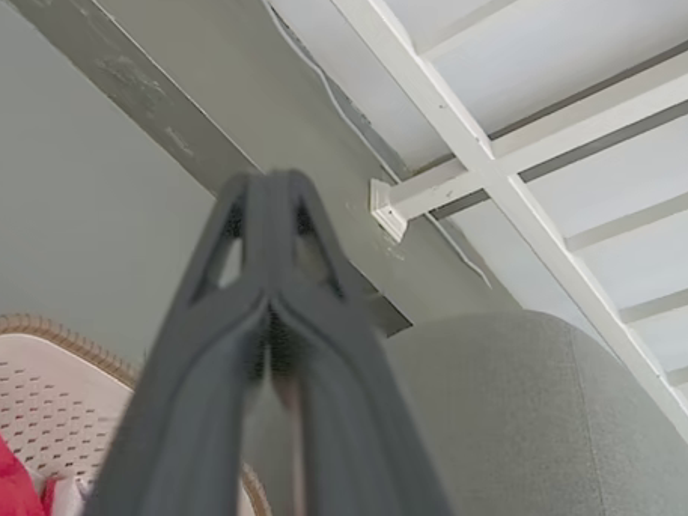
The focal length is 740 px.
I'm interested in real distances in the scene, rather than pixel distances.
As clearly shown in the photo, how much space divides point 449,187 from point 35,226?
58.3 centimetres

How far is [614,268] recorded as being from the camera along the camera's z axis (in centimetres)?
124.1

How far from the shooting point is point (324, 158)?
38.81 inches

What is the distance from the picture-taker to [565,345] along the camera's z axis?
2.376ft

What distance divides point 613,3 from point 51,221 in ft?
2.724

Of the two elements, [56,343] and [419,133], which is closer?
[56,343]

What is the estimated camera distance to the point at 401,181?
1170 mm

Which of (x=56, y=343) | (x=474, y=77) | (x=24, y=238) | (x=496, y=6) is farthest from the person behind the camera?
(x=474, y=77)

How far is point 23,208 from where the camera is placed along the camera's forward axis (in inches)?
24.37

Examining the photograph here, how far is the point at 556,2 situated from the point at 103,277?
0.751 meters

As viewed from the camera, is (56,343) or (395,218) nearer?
(56,343)

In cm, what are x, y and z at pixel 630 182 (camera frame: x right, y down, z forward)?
(45.0, -12.4, 123.0)

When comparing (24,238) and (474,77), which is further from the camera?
(474,77)

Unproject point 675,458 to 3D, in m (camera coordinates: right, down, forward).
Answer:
(0.296, 0.178, 0.736)

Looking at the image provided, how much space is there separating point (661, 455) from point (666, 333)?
2.115 feet

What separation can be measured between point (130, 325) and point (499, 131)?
2.458 feet

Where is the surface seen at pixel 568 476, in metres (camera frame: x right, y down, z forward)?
(0.171, 0.167, 0.626)

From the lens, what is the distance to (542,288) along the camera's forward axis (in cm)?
141.7

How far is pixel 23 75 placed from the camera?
2.189ft

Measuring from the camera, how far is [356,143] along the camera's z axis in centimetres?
109.3

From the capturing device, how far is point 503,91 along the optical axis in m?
1.160

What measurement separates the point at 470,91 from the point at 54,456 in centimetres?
85.2

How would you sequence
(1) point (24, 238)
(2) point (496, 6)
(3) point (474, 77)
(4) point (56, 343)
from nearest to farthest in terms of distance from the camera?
(4) point (56, 343) < (1) point (24, 238) < (2) point (496, 6) < (3) point (474, 77)
